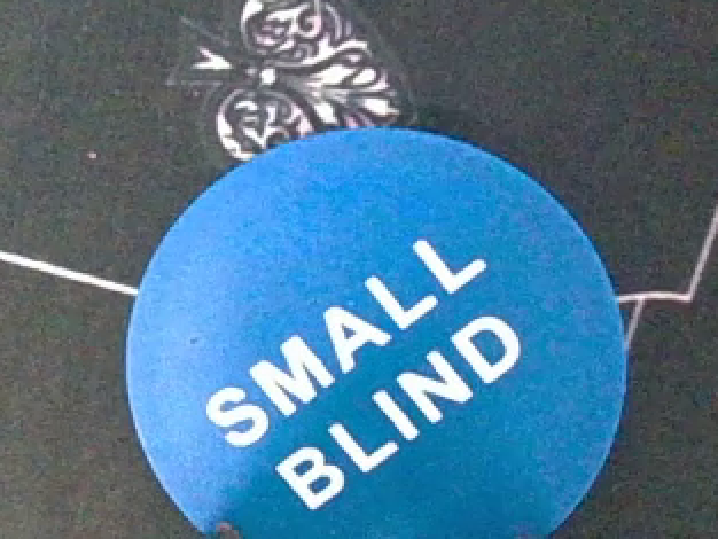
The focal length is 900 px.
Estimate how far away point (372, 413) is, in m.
0.087
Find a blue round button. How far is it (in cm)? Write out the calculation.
Location: (379, 354)
Endpoints: (127, 363), (625, 363)
Span in pixels = 625 - 127 = 498 px
Real span: about 4.8 cm
Depth = focal length * real span / span in pixels = 900 * 4.8 / 498 = 8.7 cm
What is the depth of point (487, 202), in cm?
8.3
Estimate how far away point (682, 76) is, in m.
0.086
